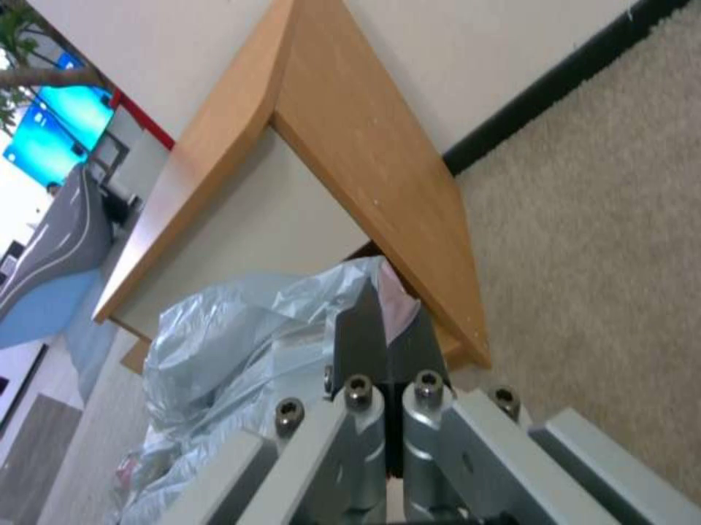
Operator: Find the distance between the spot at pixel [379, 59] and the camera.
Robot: Approx. 64.9 cm.
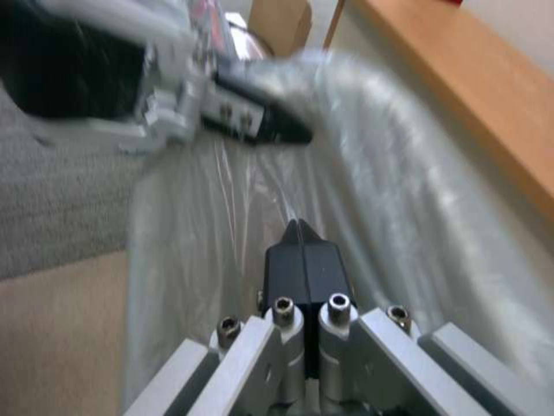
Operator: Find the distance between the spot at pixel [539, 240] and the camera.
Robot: Approx. 23.9 cm.
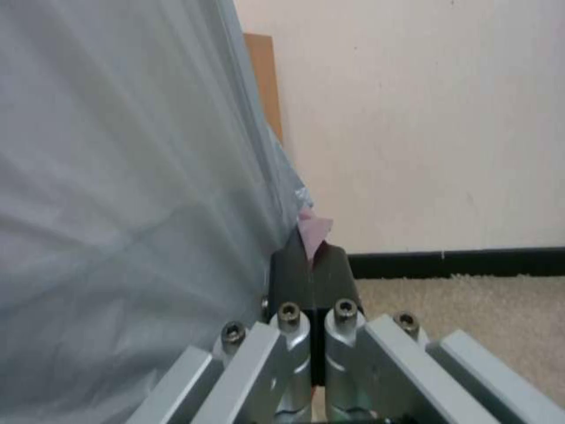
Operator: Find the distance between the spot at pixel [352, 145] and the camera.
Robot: Approx. 64.8 cm.
